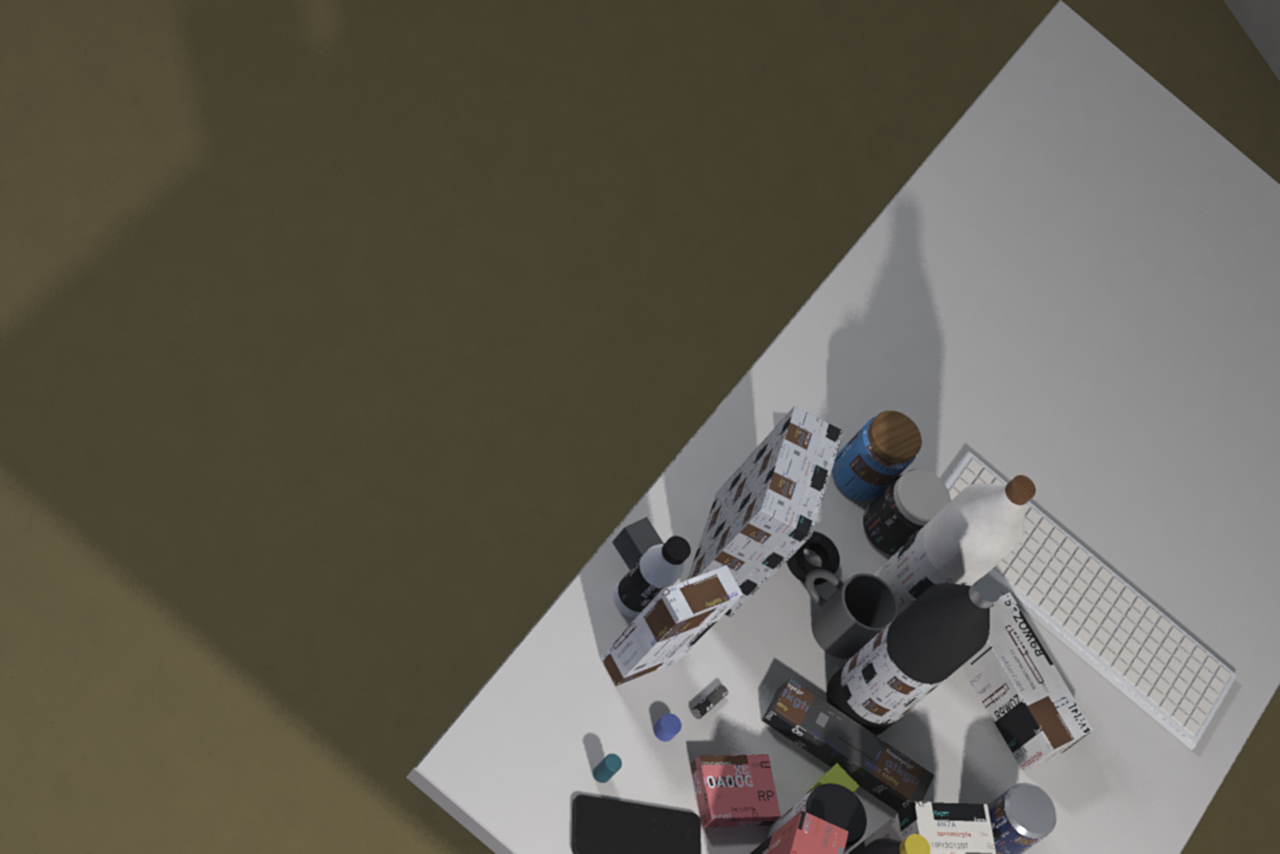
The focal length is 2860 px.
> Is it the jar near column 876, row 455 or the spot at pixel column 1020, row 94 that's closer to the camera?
The jar near column 876, row 455 is in front.
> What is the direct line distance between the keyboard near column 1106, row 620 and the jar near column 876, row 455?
They're about 1.2 feet apart.
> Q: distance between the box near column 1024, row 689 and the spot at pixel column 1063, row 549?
Just about 0.9 feet.
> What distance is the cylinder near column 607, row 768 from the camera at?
That's 10.2 feet.
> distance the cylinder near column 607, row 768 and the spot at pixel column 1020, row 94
They're about 4.2 feet apart.
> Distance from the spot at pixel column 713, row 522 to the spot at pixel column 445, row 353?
I get 3.9 feet.
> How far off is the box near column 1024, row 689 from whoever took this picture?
Its depth is about 10.9 feet.
